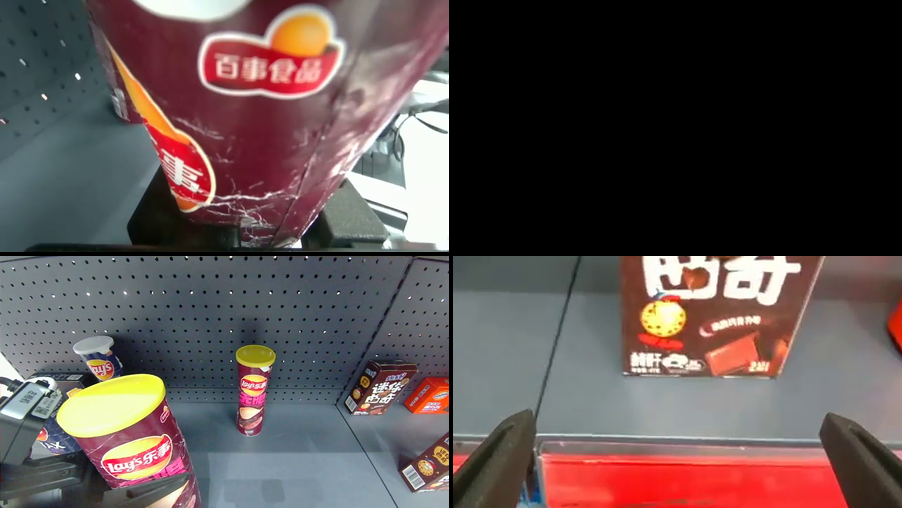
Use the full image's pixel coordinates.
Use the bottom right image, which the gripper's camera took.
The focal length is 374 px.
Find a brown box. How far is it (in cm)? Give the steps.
Pixel: (719, 298)
Opposite edges: (622, 303), (806, 303)
Size in pixels = 806 - 622 = 184 px
Real size ~ 9.2 cm
Depth = focal length * real size / size in pixels = 374 * 9.2 / 184 = 18.7 cm
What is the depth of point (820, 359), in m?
0.236
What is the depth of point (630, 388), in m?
0.214
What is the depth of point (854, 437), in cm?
10.7
